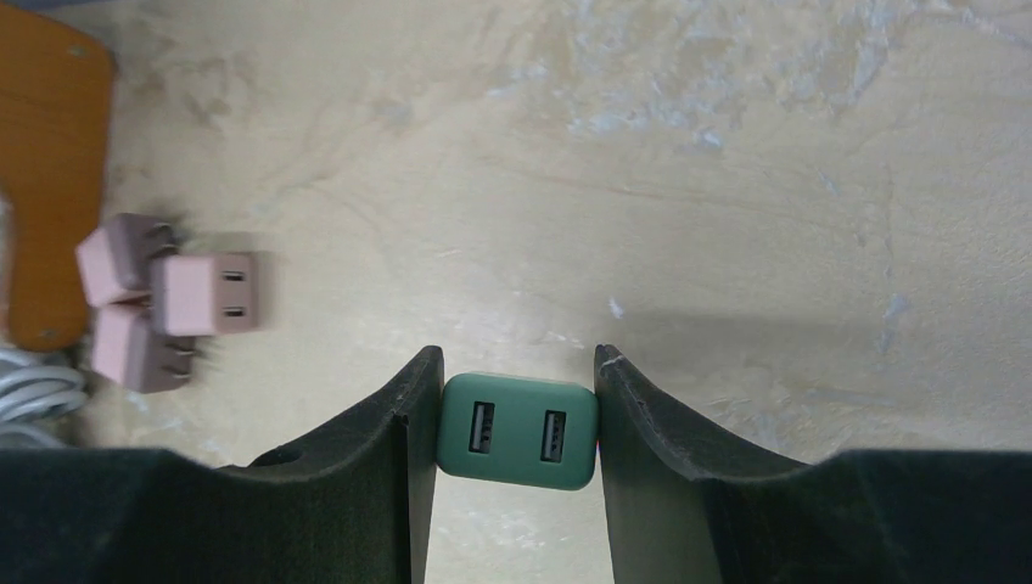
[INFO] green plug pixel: (519, 428)
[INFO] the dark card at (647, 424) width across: no dark card visible
